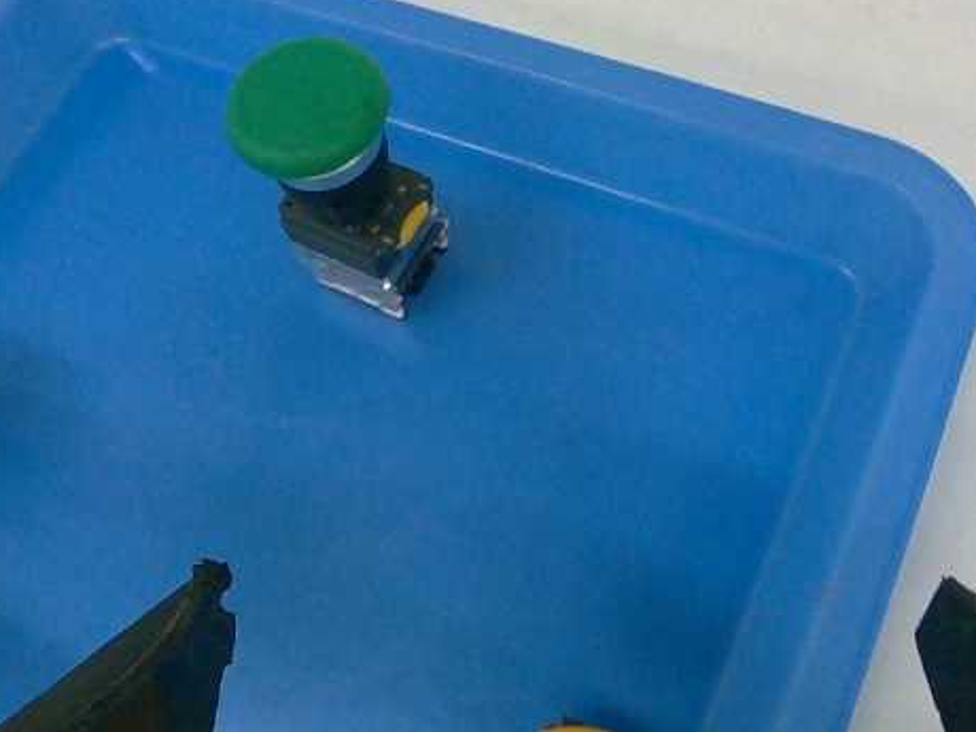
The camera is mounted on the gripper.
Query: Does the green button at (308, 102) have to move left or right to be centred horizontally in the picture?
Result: Right.
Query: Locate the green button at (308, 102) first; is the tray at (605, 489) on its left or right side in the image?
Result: Right.
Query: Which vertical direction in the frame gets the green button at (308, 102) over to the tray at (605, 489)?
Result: Down.
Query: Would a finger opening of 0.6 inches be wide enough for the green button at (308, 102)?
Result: No.
